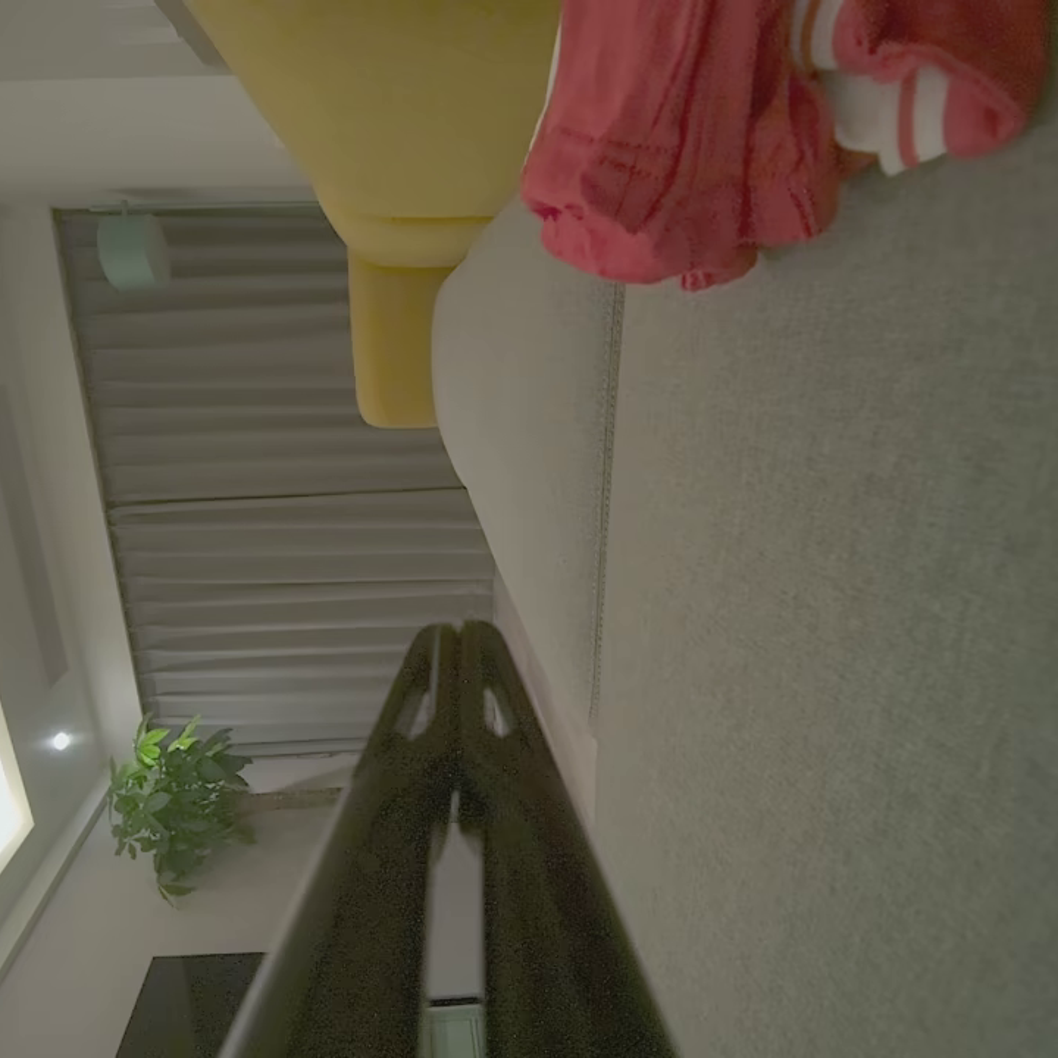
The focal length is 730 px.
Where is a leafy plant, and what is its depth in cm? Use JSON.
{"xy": [178, 788], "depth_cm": 330.2}
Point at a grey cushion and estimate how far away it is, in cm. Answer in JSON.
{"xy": [995, 725], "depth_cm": 14.1}
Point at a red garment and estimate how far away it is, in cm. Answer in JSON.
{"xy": [688, 166], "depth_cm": 16.1}
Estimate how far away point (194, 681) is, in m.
3.842
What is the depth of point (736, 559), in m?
0.239
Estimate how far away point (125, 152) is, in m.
2.148
